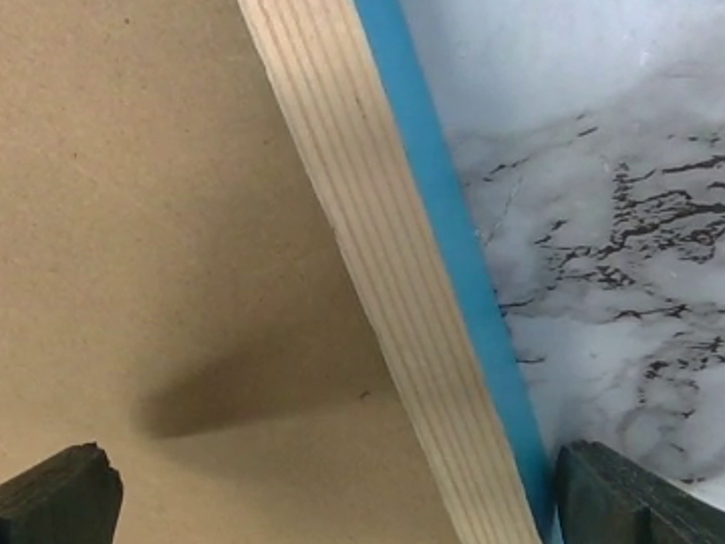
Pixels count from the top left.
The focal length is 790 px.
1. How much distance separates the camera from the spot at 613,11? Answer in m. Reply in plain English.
The camera is separated from the spot at 613,11 by 0.113 meters.
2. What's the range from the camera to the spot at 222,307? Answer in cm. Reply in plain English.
The range from the camera to the spot at 222,307 is 14.7 centimeters.
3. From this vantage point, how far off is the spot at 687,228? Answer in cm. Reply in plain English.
From the viewpoint of this photo, the spot at 687,228 is 12.3 centimeters away.
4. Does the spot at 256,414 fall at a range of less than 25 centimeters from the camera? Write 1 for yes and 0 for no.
1
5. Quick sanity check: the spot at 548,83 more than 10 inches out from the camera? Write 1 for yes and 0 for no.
0
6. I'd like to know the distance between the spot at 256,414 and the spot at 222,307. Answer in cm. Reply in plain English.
The 3D distance between the spot at 256,414 and the spot at 222,307 comes to 2.4 centimeters.
